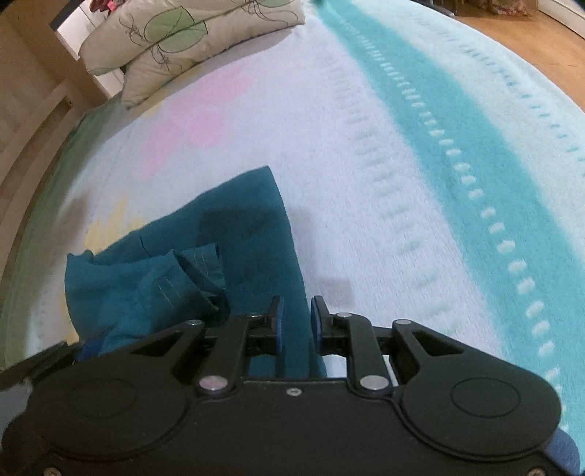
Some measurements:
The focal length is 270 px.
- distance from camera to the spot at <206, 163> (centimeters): 32
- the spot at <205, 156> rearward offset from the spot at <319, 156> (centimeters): 6
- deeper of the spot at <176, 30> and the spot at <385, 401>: spot at <176, 30>
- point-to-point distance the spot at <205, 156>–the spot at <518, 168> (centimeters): 35
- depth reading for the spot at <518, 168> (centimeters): 17
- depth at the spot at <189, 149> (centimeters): 35
